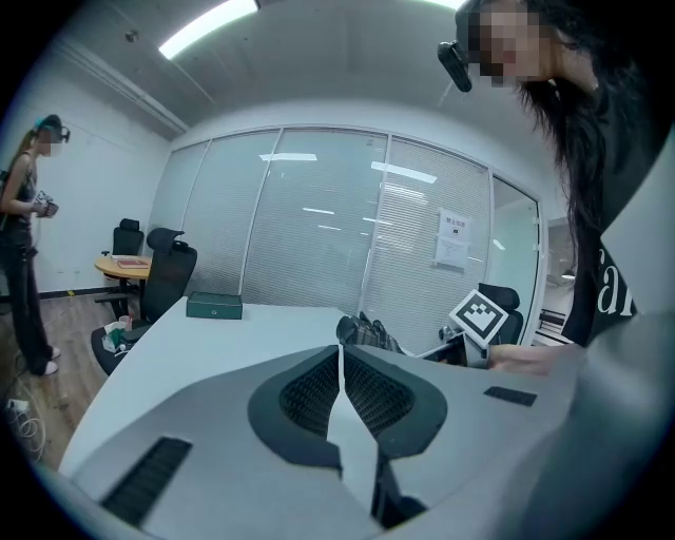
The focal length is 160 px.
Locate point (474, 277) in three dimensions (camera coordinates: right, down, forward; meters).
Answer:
(1.173, 0.076, 1.137)

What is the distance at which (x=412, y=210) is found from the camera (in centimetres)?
117.9

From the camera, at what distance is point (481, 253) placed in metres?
1.126

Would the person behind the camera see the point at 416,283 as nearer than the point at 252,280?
Yes

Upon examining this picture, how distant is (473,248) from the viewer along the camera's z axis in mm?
1133

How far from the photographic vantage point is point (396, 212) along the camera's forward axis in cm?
119.2

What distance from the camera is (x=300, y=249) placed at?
4.159 ft

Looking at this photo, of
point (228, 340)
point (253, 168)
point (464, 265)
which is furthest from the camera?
point (253, 168)

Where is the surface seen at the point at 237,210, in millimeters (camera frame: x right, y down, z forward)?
(-952, -557, 1311)

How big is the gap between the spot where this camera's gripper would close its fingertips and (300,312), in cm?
86.6

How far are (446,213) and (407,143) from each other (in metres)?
0.734

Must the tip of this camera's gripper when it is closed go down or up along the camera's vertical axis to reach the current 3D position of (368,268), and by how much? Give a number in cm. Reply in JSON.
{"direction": "up", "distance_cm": 5.9}

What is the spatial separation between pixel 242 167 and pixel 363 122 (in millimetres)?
1274

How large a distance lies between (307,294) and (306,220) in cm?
60.4

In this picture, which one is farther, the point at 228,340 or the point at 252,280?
the point at 252,280

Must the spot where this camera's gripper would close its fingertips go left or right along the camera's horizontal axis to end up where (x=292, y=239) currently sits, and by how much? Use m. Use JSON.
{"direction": "left", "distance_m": 0.386}

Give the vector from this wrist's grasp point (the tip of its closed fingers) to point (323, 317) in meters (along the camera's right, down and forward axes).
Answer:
(-0.098, 0.232, 0.793)

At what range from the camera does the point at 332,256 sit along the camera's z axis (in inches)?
49.04

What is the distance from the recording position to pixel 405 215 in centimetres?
118.5

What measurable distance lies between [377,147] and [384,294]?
50.81 inches

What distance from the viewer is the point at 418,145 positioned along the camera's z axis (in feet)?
3.802

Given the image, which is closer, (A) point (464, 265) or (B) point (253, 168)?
(A) point (464, 265)

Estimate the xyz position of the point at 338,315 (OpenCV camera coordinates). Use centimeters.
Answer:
(-0.4, 30.1, 100.0)

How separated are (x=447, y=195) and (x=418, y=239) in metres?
0.509

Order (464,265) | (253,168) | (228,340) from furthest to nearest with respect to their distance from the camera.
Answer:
1. (253,168)
2. (464,265)
3. (228,340)

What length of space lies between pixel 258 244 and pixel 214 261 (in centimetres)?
54.3

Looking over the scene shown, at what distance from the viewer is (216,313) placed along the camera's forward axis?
56.4cm
